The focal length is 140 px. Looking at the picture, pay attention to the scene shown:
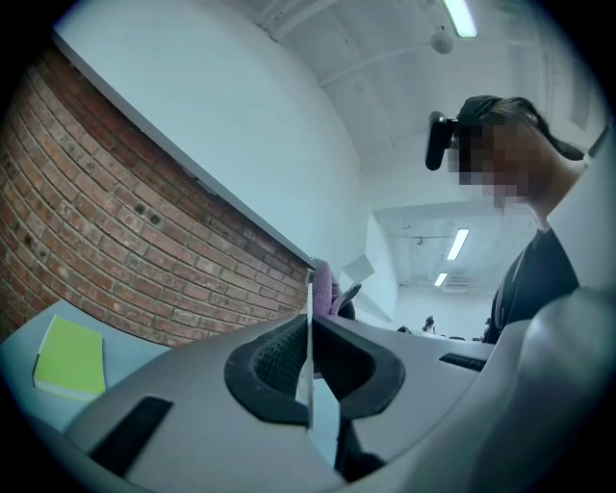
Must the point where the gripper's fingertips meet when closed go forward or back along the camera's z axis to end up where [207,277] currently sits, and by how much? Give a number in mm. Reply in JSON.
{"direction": "forward", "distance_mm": 442}

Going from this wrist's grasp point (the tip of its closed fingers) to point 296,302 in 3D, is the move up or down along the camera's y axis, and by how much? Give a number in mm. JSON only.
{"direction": "down", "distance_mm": 365}

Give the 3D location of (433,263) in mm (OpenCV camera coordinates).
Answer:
(3734, 593, 3490)

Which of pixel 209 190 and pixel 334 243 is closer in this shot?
pixel 209 190

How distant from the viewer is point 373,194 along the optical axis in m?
1.447

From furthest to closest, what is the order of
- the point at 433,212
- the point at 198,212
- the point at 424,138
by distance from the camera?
the point at 424,138 > the point at 433,212 > the point at 198,212

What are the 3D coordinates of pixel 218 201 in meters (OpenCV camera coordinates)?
(-0.406, -0.192, 0.598)

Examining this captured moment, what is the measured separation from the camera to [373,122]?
4.510 feet

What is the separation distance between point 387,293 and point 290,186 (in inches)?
130.82

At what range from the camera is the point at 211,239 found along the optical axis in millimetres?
574

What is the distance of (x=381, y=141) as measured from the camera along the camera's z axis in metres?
1.549

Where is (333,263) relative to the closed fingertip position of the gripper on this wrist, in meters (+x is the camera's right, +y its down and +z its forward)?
(0.196, 0.102, 1.000)

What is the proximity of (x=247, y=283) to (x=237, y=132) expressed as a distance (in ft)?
2.385

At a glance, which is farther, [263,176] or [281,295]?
[281,295]

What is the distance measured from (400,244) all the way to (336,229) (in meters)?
2.974

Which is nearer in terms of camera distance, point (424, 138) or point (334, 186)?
point (334, 186)

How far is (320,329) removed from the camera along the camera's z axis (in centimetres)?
9.5

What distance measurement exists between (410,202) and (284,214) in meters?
1.160

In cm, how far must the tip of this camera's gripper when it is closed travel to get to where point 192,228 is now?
63.9

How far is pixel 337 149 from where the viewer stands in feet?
4.185

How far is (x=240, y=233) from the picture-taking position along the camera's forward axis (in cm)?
68.2

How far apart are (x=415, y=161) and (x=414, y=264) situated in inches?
145.76

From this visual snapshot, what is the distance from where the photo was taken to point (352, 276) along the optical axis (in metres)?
1.238

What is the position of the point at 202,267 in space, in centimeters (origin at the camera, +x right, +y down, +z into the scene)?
(-44.6, 10.2, 54.0)

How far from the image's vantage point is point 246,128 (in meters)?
0.553

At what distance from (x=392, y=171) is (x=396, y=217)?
564 mm

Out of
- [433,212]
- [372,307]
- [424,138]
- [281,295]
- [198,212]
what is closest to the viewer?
[198,212]
